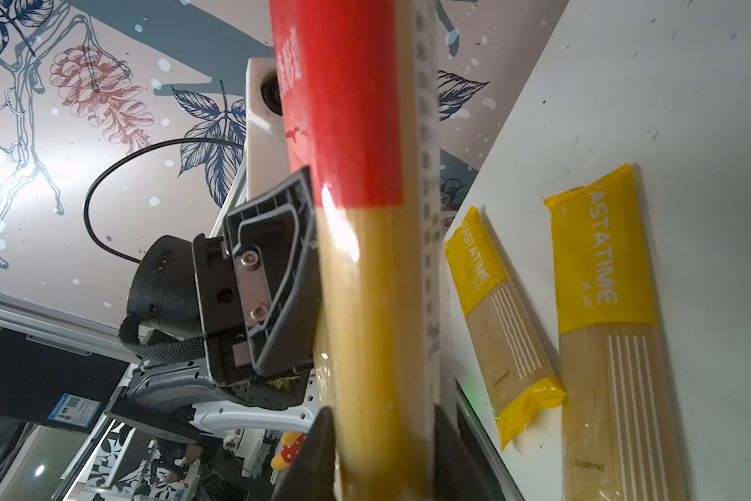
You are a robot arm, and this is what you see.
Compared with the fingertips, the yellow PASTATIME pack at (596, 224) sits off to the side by 8 in right.
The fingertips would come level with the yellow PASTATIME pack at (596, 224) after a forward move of 9 in.
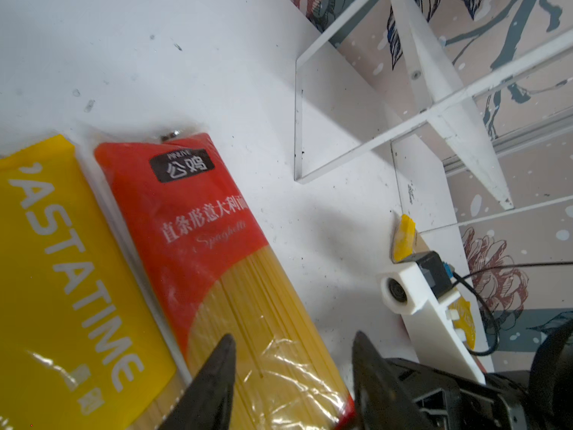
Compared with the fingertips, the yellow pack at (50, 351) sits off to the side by 4 in left.
